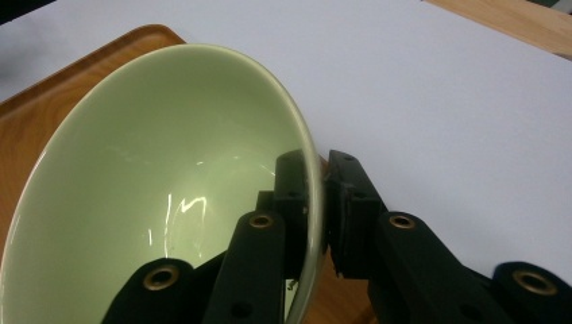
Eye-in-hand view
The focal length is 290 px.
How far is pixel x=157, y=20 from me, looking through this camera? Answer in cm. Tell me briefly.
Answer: The image puts pixel x=157, y=20 at a depth of 37.2cm.
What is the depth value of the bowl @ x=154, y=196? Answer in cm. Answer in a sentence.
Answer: From the viewpoint of this photo, the bowl @ x=154, y=196 is 17.0cm away.
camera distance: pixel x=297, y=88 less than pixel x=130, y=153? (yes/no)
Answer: No.
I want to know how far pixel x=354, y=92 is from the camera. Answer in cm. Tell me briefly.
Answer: Pixel x=354, y=92 appears at a camera distance of 27.2cm.
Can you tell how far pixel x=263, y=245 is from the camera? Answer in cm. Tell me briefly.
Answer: The distance from the camera to pixel x=263, y=245 is 6.3cm.
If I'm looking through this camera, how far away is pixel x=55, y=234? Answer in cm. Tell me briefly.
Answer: The camera is separated from pixel x=55, y=234 by 12.9cm.
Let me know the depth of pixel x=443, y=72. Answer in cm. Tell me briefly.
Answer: Pixel x=443, y=72 sits 27.3cm from the camera.
